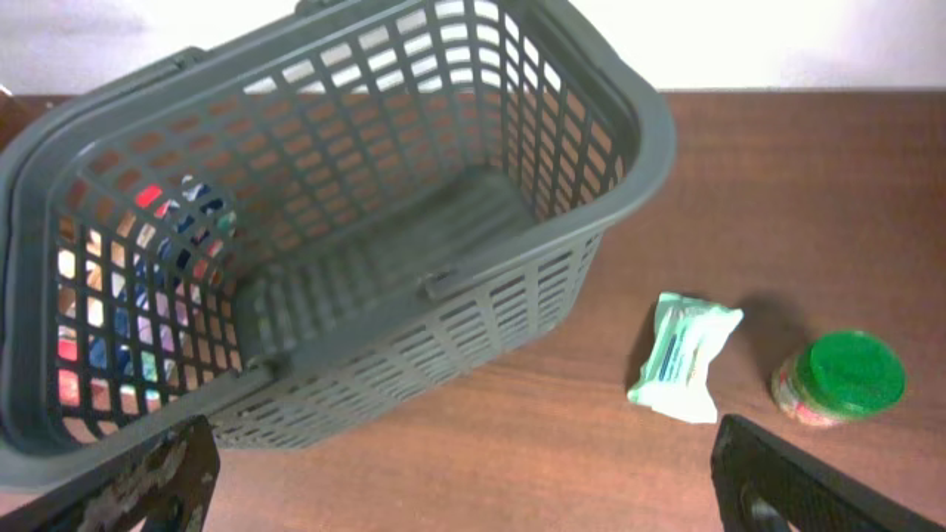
Prompt: Would you mind estimating how wide the green-lidded jar is? Measure in centimetres.
Response: 7.0 cm.

Prompt: Determine whether the mint-green packet or the green-lidded jar is closer to the camera.
Response: The green-lidded jar.

